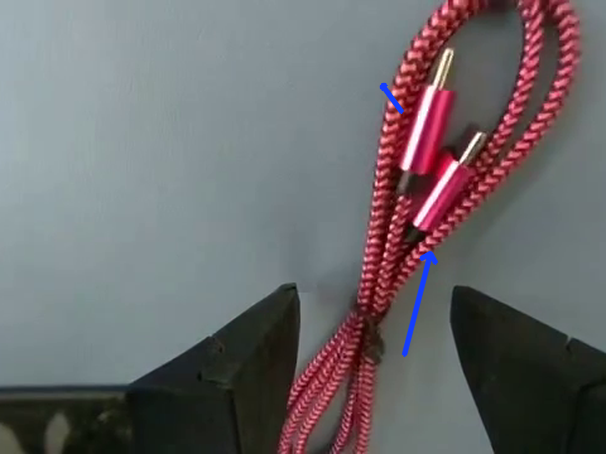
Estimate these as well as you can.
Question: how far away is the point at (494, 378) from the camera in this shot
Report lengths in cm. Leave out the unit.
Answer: 8

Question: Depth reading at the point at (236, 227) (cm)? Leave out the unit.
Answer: 12

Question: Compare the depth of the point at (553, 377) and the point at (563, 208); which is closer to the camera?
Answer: point at (553, 377)

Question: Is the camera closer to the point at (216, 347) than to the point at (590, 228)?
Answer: yes

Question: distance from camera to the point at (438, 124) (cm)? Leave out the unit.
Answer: 10

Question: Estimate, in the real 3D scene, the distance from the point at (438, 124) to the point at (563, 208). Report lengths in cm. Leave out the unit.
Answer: 5

